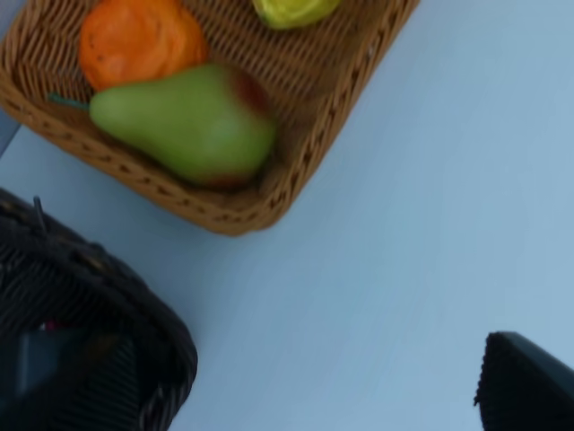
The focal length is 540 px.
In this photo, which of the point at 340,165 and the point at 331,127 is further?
the point at 340,165

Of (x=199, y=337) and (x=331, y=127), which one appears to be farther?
(x=199, y=337)

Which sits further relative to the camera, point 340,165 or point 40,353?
point 340,165

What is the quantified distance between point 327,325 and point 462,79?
0.180 m

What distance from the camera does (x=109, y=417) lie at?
10.2 centimetres

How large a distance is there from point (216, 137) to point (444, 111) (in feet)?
0.503

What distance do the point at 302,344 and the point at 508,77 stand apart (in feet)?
0.704

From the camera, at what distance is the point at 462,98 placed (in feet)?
1.157

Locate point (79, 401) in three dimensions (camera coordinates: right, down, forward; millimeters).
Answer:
(-34, 31, 90)

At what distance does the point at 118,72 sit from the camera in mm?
324

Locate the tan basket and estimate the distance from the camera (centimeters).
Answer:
(296, 171), 29.0 centimeters

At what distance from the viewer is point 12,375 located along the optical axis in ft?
0.751

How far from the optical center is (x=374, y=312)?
1.126 feet

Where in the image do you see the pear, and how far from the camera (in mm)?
(184, 126), 293 mm

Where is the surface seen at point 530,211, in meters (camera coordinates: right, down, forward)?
(0.150, 0.000, 0.341)

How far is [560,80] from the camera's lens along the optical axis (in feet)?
1.143

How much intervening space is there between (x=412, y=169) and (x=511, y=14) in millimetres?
119

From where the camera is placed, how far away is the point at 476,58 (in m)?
0.354

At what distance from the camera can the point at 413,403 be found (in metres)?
0.337
